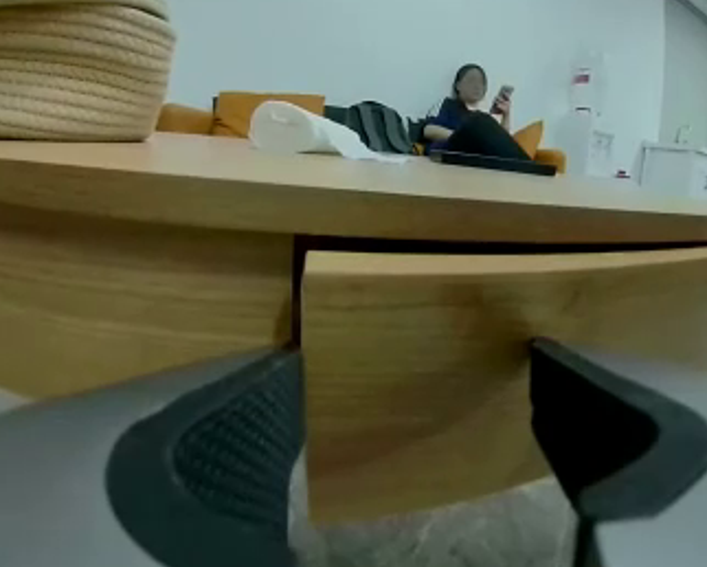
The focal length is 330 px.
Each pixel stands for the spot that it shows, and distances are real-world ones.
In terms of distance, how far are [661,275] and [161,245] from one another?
179mm

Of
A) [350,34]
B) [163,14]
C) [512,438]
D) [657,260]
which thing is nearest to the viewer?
[657,260]

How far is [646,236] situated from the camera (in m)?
0.115

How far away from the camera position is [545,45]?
1.503 m

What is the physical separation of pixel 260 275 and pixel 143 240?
0.149 ft

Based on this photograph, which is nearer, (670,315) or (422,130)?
(670,315)

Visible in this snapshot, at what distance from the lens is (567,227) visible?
4.18 inches

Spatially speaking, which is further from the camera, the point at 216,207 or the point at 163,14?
the point at 163,14

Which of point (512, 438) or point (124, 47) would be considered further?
point (124, 47)

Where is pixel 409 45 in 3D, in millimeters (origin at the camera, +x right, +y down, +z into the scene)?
(271, -1275, 1457)

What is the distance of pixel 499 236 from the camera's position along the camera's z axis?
0.105 metres

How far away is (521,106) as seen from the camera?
65.39 inches

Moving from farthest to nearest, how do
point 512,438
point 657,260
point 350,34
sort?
point 350,34 → point 512,438 → point 657,260

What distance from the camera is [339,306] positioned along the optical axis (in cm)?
8.6

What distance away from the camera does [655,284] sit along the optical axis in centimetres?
8.8

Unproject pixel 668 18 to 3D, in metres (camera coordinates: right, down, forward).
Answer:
(2.856, -2.222, 1.503)

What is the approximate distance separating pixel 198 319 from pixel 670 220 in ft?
0.706

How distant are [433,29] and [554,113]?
0.995m

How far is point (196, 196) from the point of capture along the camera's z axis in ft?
0.298

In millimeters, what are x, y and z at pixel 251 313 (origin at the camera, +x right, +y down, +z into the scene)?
(-40, 12, 135)

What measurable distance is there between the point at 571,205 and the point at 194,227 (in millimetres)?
139

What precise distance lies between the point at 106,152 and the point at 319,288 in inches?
4.66

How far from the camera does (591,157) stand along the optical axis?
1.603 metres
